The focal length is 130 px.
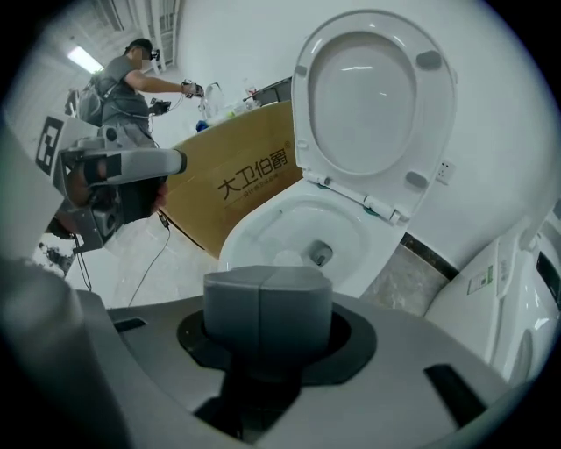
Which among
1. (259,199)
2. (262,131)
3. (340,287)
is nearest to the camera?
(340,287)

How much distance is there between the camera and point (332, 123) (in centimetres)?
25.7

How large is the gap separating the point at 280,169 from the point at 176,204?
461 mm

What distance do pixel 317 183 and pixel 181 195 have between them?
47.2cm

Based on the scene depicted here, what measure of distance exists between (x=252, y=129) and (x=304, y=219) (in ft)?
1.277

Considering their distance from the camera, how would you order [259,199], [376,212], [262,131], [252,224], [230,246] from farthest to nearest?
[259,199], [262,131], [252,224], [230,246], [376,212]

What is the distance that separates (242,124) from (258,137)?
0.259 feet

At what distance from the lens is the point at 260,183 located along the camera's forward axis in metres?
0.578

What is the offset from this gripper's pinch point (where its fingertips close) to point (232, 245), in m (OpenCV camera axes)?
(-0.122, 0.011, 0.240)

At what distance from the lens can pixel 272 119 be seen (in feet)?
1.470

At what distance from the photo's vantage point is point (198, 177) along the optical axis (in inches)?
16.37

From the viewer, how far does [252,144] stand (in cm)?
46.6

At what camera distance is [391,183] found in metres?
0.213

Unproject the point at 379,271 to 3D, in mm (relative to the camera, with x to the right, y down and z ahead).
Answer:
(192, 95, 213)

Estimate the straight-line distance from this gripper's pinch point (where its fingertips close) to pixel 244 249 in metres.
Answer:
0.285

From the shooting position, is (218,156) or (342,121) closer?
(342,121)

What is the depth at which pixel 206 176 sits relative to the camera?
0.432 metres

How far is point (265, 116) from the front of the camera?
42.6cm

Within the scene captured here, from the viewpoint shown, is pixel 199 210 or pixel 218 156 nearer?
pixel 218 156

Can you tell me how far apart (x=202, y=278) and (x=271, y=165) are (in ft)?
2.583

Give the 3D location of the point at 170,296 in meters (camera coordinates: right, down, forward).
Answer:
(-0.753, 0.511, 0.687)

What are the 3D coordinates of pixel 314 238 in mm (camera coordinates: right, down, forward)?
(128, 61, 483)

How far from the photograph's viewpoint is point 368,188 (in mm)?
269

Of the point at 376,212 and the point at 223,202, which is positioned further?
the point at 223,202

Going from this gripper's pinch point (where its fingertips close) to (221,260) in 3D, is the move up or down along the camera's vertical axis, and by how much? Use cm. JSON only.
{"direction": "down", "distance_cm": 4.4}

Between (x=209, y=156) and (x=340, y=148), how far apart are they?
0.410 metres

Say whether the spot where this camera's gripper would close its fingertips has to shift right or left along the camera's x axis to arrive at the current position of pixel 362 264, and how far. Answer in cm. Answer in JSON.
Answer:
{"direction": "right", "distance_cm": 17.1}
